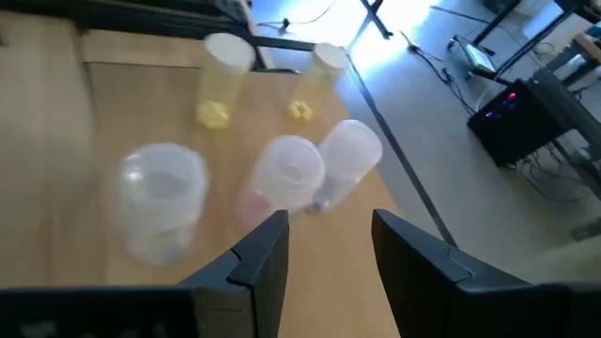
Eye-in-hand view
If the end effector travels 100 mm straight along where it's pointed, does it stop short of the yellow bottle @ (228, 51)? no
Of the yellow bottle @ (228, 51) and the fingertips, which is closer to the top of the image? the yellow bottle @ (228, 51)
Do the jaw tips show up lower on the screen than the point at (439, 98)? yes
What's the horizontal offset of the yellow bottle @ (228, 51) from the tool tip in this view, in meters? left by 0.054 m
